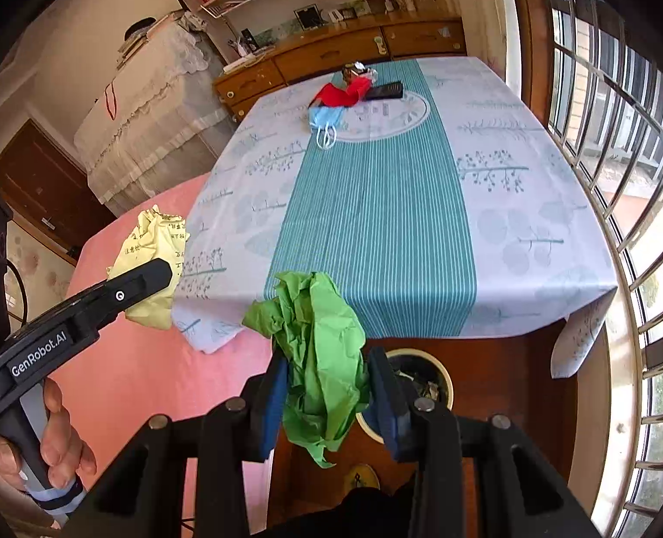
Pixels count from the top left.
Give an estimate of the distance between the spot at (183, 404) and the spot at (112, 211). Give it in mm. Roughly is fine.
2237 millimetres
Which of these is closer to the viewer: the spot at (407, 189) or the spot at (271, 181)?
The spot at (407, 189)
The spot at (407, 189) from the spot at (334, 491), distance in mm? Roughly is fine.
909 millimetres
